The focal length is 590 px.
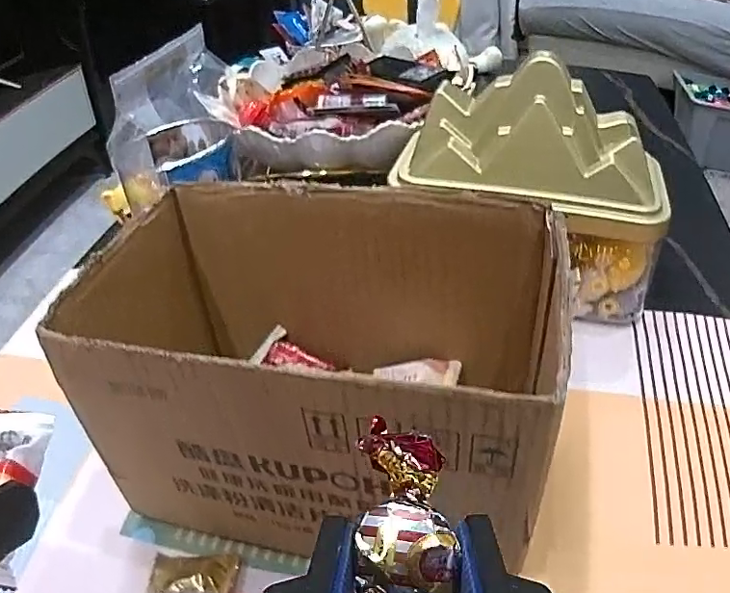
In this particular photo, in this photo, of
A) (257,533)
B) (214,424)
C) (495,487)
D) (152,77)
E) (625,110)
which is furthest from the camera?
(625,110)

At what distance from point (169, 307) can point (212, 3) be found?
72.14 inches

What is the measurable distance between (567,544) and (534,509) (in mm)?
95

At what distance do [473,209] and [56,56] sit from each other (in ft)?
5.884

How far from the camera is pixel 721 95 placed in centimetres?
146.7

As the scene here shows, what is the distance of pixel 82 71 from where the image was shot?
60.66 inches

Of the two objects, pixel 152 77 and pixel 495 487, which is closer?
pixel 495 487

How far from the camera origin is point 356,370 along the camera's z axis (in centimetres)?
39.6

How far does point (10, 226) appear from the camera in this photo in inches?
63.05

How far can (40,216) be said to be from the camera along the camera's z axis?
1618 millimetres

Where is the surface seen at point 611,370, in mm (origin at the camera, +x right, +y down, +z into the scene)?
(174, 50, 394)

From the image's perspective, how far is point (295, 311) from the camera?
380 millimetres

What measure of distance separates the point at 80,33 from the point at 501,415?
1.807m

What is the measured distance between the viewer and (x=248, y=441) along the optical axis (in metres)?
0.238

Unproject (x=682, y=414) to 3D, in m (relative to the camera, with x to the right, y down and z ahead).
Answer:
(0.215, 0.075, 0.356)

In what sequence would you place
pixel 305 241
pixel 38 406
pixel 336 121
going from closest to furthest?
pixel 305 241, pixel 38 406, pixel 336 121

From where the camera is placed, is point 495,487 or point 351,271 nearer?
point 495,487

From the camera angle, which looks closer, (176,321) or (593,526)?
(593,526)

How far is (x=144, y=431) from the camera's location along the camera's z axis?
0.258 meters

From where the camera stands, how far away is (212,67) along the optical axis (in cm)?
68.3

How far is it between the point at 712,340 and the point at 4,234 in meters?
1.800

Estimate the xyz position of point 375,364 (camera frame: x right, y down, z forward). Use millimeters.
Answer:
(7, 45, 390)

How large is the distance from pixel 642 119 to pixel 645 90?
6.13 inches
